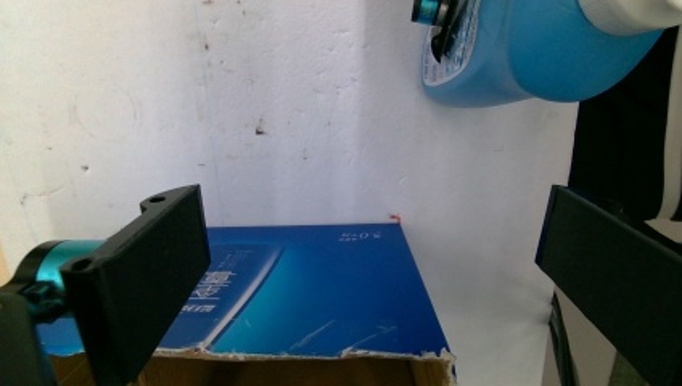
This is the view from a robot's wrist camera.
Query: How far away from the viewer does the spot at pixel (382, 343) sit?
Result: About 15.0 cm.
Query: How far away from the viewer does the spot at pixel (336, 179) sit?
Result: About 29.6 cm.
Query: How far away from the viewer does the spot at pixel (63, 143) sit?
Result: About 29.2 cm.
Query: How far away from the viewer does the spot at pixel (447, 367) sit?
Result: About 14.6 cm.
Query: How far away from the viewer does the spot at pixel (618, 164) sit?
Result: About 34.7 cm.
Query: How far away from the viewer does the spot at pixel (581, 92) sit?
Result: About 12.4 cm.
